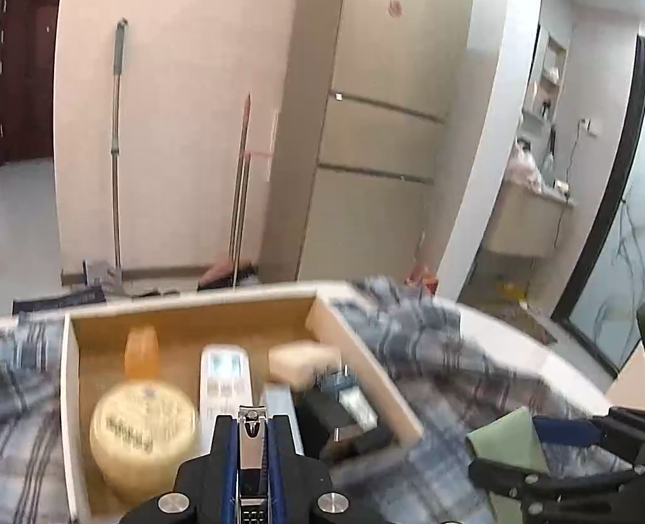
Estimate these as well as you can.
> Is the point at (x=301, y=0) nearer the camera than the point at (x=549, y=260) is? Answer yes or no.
Yes.
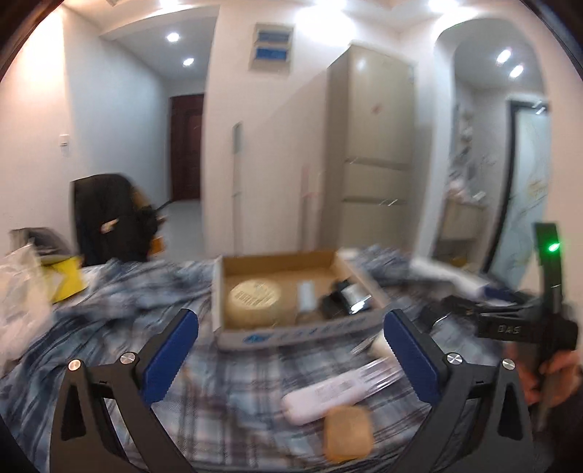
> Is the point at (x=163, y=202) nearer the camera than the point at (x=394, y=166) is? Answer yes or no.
No.
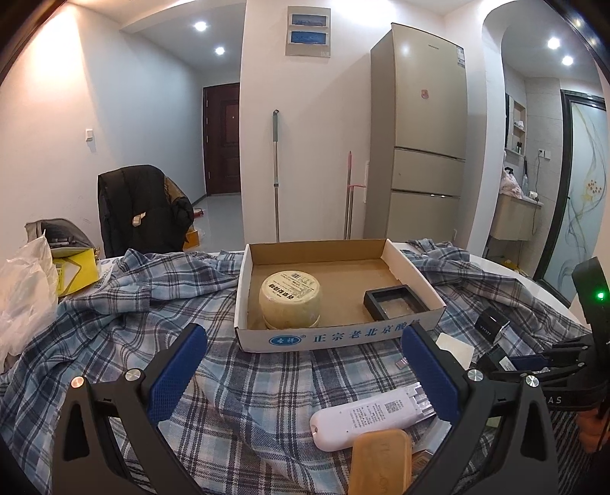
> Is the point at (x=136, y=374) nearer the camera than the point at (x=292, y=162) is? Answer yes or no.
Yes.
